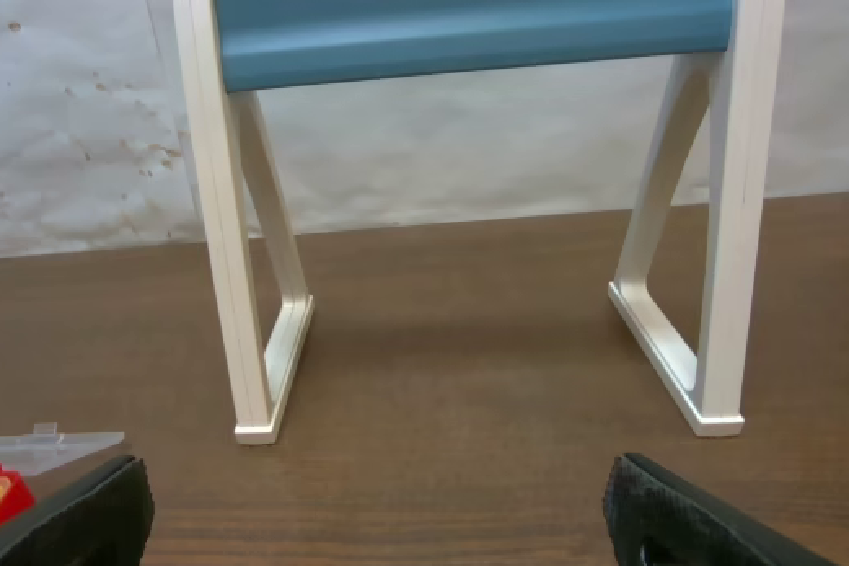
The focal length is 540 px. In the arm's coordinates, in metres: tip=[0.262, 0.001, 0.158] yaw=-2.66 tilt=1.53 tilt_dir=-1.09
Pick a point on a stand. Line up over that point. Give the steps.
Stand: at (478, 39)
Going straight down, the gripper lands: below the picture
Gap right in the picture ≈ 0.051 m
Gap up in the picture ≈ 0.229 m
Picture right, in the arm's axes = (cos(yaw), sin(yaw)) = (cos(-2.66), sin(-2.66)) = (-0.886, -0.463)
Picture up, in the arm's axes = (-sin(yaw), cos(yaw)) = (0.463, -0.886)
Move = gap right × picture right + gap up × picture up = 0.051 × (-0.886, -0.463) + 0.229 × (0.463, -0.886) = (0.061, -0.227) m
New position = tip + move = (0.262, 0.001) + (0.061, -0.227) = (0.323, -0.226) m
Length of the move = √(0.061² + (-0.227)²) = 0.235 m
Already lined up (within 0.02 m)? 0.235 ≥ 0.02, so no
